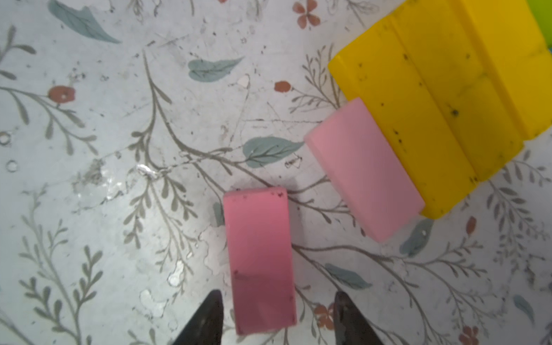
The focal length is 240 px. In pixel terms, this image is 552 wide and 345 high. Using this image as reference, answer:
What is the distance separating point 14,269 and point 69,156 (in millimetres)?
54

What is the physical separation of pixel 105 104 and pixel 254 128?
0.07 m

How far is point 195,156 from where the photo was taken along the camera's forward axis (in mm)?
115

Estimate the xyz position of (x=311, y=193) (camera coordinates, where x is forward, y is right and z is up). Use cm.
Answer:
(12.3, 1.9, -1.0)

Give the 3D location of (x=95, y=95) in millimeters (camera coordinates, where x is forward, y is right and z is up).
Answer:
(109, -83, 33)

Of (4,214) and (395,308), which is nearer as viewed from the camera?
(4,214)

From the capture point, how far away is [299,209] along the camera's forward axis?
123 millimetres

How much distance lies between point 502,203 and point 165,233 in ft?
0.61

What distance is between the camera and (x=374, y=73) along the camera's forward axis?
10.8 cm

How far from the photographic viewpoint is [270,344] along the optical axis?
0.12 m

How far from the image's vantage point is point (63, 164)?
109 mm

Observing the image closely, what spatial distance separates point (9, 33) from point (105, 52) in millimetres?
39

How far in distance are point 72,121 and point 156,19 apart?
2.29 inches

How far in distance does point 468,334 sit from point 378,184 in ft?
0.36

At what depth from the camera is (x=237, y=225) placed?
0.339 feet

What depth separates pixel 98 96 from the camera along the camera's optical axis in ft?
0.36

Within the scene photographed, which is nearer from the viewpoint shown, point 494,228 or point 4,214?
point 4,214

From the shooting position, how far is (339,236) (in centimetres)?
12.6

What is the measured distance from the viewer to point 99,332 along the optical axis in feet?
0.38

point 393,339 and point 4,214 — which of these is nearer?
point 4,214

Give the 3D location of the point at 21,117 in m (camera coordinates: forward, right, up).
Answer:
(0.106, -0.113, 0.023)
